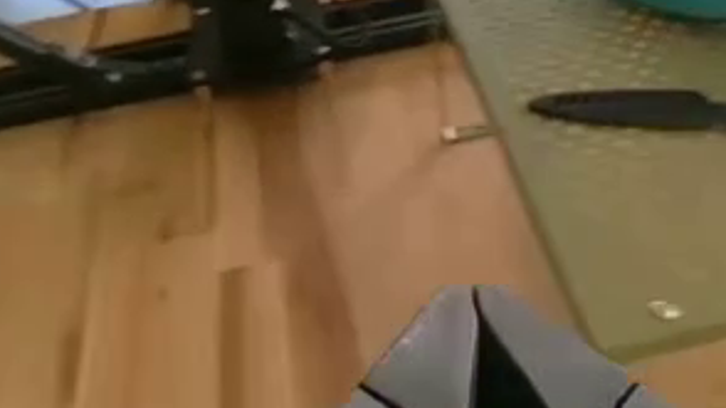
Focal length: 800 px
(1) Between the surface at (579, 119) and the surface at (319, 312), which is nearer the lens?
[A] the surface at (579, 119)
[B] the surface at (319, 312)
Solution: A
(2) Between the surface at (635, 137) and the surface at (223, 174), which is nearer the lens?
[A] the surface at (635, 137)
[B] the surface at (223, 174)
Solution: A
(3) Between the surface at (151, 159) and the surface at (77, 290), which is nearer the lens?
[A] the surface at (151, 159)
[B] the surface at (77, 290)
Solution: B
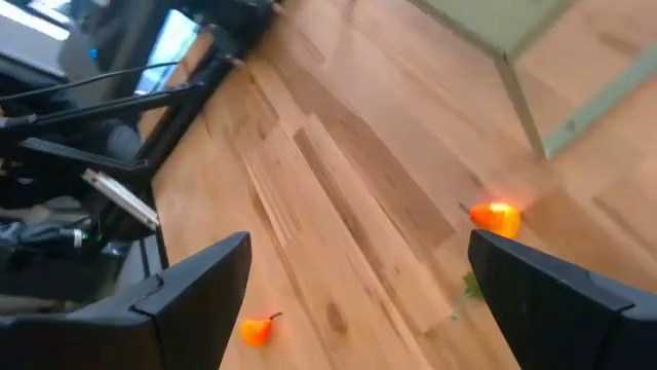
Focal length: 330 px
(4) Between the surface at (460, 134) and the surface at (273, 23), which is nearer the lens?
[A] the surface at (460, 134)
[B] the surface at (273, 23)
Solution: A
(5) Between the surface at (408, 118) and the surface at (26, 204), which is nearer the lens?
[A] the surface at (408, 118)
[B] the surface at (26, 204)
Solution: A
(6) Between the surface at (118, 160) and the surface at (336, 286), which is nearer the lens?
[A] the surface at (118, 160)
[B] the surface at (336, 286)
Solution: B
